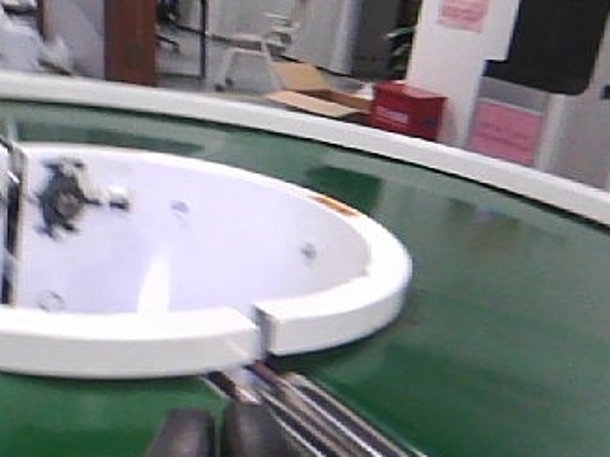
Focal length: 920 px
* **which nearer pixel (411, 301) or pixel (224, 342):** pixel (224, 342)
* **depth reading for pixel (99, 418) (inches):** 24
* **pixel (99, 418) → pixel (366, 381) length (inches):** 10
* **Euclidean distance pixel (411, 301) to pixel (254, 353) (inches):** 11
* **depth to pixel (114, 329) (inches):** 26
